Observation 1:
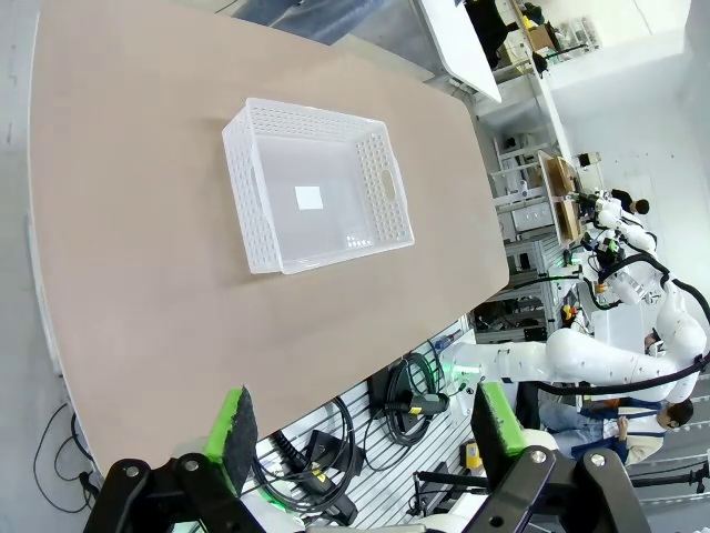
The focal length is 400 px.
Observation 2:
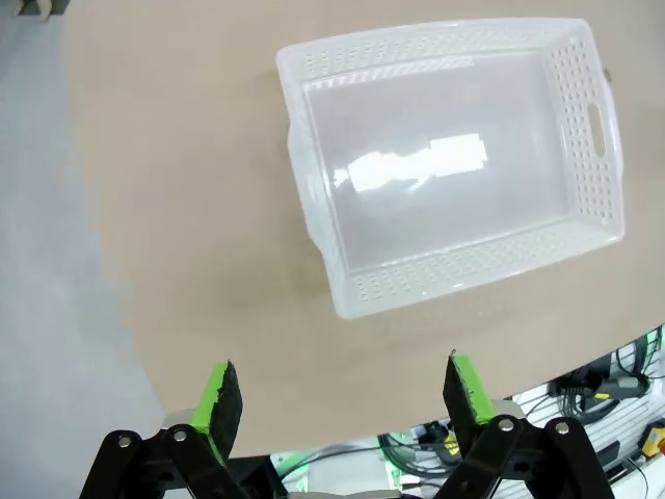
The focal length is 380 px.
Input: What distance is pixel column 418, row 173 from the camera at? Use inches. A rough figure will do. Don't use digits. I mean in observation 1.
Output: Thirty-three inches.
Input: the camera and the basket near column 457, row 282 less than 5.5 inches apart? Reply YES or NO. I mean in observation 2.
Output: NO.
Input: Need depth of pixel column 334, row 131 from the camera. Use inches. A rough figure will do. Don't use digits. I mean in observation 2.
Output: Thirteen inches.
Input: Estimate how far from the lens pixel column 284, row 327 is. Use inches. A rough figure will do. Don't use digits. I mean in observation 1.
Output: Twenty inches.
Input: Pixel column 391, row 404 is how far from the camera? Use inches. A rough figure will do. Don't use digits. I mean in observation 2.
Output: Sixteen inches.
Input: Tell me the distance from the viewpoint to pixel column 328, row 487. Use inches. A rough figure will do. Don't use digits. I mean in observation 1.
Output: Twenty-six inches.
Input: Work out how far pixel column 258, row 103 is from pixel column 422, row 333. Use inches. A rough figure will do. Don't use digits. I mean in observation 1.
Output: Twenty inches.
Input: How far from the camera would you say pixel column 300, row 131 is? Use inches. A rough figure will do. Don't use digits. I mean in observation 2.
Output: Ten inches.
